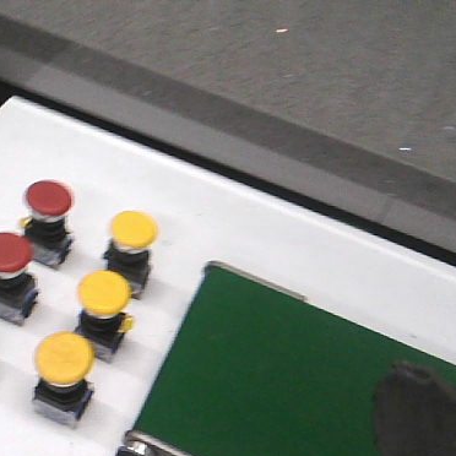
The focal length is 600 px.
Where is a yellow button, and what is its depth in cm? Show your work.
Location: (64, 354)
Endpoints: (36, 357), (93, 357)
Span in pixels = 93 − 36 = 57 px
Real span ≈ 3.7 cm
Distance = focal length × real span ÷ span in pixels = 600 × 3.7 ÷ 57 = 38.9 cm
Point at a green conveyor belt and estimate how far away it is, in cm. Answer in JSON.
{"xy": [262, 391], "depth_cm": 40.9}
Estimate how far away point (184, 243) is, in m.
0.572
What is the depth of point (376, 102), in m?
0.598
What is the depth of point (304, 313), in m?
0.456
